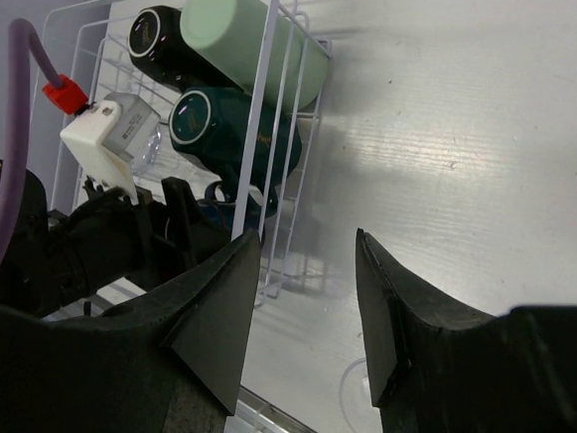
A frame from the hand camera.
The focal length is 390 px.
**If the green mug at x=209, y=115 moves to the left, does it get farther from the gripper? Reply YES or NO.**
YES

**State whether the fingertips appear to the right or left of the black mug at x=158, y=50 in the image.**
right

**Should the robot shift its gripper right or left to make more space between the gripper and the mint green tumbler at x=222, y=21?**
right

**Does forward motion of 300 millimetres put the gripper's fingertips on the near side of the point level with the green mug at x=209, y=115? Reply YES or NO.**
NO

